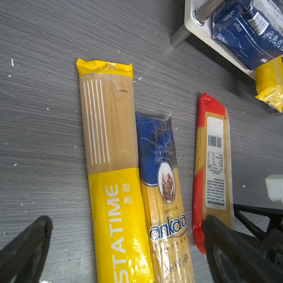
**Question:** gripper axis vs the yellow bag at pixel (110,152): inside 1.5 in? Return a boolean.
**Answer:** True

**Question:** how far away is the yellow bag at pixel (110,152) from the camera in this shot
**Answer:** 7.9 in.

